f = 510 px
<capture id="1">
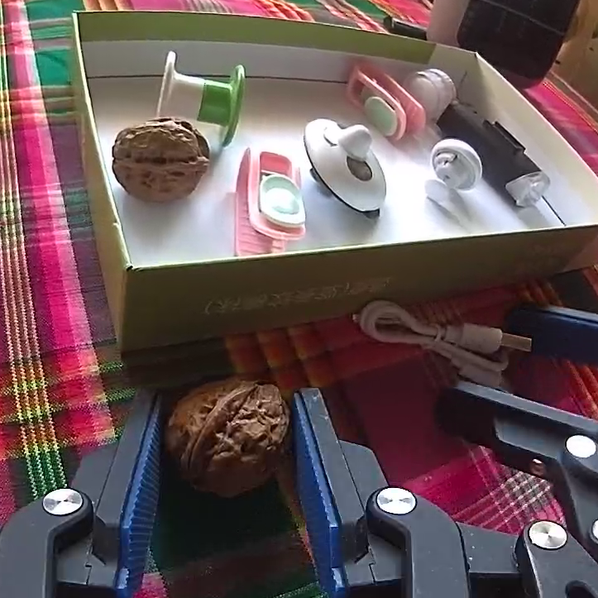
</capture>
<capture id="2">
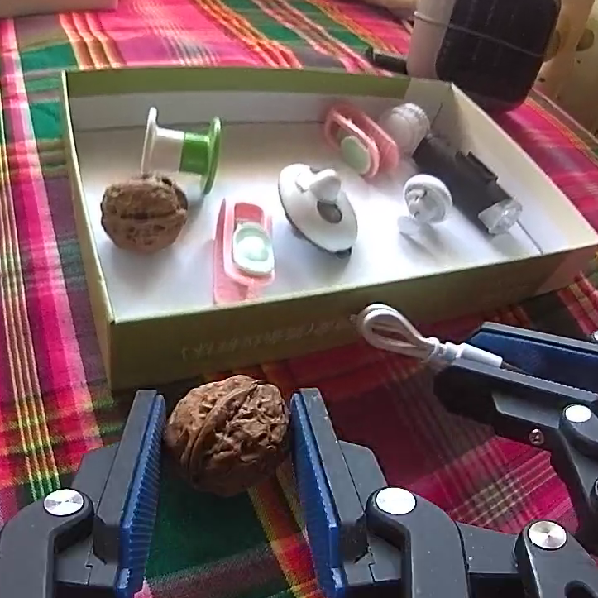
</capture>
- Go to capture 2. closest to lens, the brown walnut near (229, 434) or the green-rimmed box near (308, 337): The brown walnut.
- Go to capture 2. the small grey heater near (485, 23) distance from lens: 307 mm.
